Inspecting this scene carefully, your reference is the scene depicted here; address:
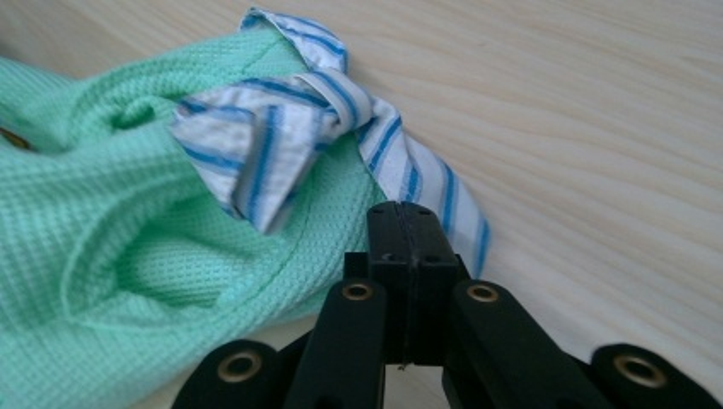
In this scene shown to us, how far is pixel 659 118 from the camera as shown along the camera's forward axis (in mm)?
151

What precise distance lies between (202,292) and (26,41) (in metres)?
0.206

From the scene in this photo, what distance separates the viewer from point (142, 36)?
197 millimetres

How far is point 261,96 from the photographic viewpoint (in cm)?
10.1

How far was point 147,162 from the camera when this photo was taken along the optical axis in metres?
0.098

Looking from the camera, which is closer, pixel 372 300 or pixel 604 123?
pixel 372 300

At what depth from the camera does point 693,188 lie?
136mm

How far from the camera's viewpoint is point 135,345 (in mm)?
90

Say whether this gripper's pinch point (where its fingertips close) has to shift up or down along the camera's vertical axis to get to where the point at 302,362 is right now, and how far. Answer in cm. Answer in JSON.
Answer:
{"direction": "down", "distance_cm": 1.6}

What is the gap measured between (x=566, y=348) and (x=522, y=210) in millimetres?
48

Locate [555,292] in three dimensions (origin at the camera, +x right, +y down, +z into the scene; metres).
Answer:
(0.065, 0.029, 0.123)

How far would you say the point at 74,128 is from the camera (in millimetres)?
138

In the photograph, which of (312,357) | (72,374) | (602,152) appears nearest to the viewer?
(312,357)

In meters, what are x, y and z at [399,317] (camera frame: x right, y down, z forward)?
(0.008, 0.023, 0.075)

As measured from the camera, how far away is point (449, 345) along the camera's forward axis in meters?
0.072

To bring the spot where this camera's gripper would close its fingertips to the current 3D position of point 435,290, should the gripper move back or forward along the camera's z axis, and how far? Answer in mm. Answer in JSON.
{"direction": "back", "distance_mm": 38}

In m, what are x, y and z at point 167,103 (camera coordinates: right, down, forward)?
(-0.075, -0.040, 0.144)

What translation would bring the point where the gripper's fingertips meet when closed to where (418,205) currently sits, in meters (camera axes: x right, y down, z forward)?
(0.008, -0.006, -0.004)

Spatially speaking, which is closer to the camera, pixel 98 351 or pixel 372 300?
pixel 372 300

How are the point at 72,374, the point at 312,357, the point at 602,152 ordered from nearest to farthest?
the point at 312,357 < the point at 72,374 < the point at 602,152

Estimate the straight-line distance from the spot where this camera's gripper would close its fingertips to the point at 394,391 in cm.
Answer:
5.1

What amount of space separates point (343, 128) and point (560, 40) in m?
0.133

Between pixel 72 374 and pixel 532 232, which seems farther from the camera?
pixel 532 232

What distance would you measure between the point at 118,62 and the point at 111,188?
0.131m

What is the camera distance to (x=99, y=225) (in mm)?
93

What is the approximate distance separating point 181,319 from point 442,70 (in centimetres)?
14.6

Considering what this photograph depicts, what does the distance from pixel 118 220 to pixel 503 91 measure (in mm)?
153
